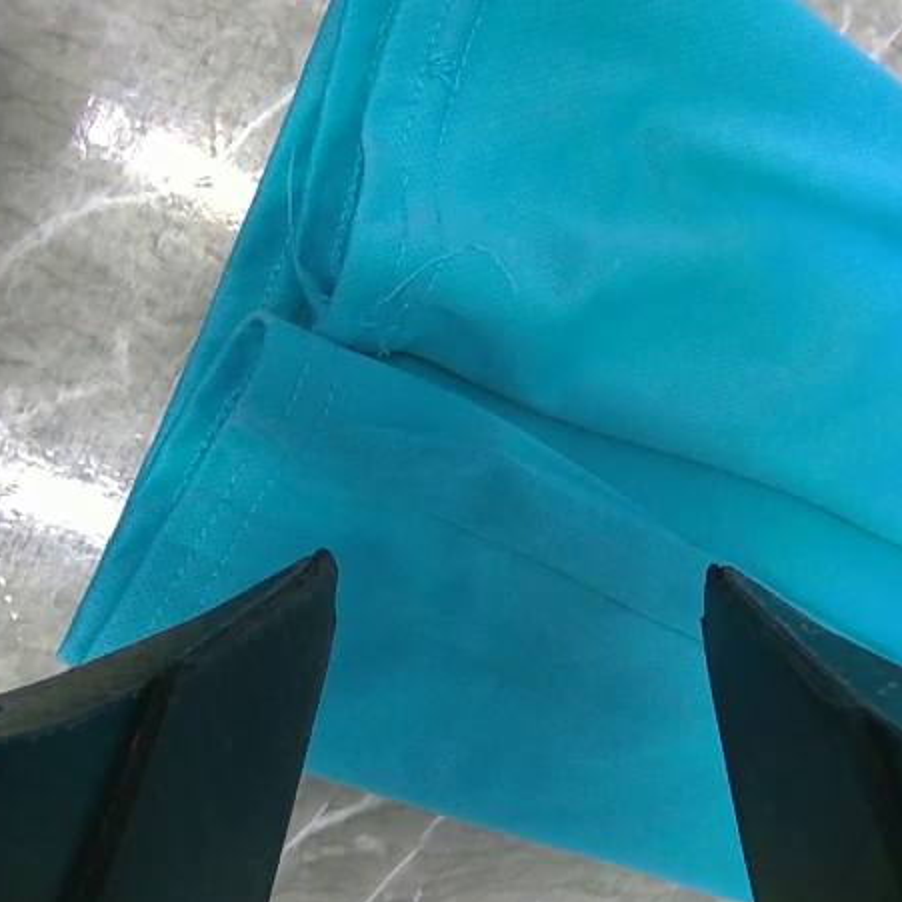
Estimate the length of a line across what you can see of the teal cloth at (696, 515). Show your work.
Actual span ≈ 22.4 cm
Endpoints: (559, 845), (881, 72)
Span in the image = √((881 - 559)² + (845 - 72)²) = 837 px
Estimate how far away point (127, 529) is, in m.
0.166
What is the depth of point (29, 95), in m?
0.153
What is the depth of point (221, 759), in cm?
9.9
